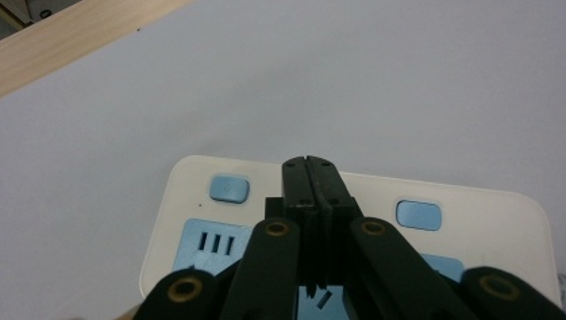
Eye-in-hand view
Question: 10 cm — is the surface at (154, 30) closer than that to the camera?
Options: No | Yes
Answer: No

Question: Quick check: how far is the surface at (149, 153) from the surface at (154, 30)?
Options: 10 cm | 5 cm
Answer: 10 cm

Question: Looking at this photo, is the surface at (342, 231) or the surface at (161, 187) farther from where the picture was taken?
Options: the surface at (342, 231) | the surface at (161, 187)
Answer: the surface at (161, 187)

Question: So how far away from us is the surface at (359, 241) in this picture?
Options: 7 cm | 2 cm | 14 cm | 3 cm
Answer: 7 cm

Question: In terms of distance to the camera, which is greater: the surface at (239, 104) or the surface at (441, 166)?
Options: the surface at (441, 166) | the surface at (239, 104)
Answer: the surface at (239, 104)

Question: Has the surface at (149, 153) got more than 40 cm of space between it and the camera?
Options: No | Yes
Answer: No

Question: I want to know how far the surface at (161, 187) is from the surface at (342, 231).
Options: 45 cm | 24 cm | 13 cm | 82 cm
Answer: 13 cm

